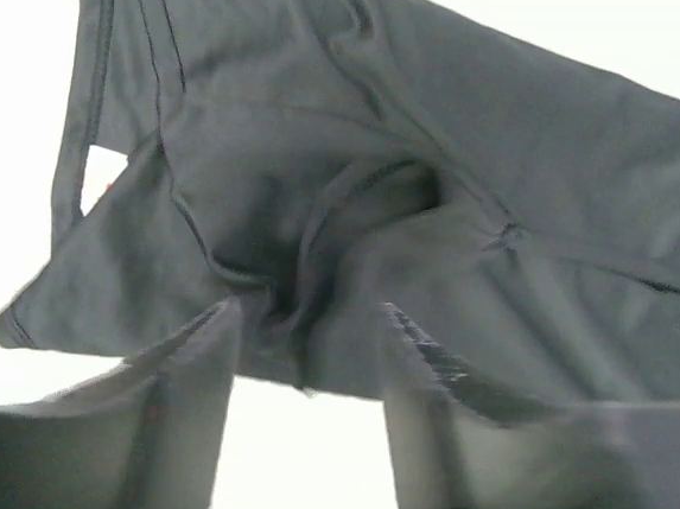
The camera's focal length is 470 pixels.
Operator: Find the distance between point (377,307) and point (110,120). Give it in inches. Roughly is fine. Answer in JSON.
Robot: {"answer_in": 6}
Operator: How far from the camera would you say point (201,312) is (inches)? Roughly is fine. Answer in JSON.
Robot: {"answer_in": 9}
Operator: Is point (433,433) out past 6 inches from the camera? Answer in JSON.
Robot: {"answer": false}
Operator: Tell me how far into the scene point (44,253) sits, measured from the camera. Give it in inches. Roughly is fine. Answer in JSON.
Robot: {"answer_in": 8}
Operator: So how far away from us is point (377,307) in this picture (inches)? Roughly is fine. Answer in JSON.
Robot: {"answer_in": 10}
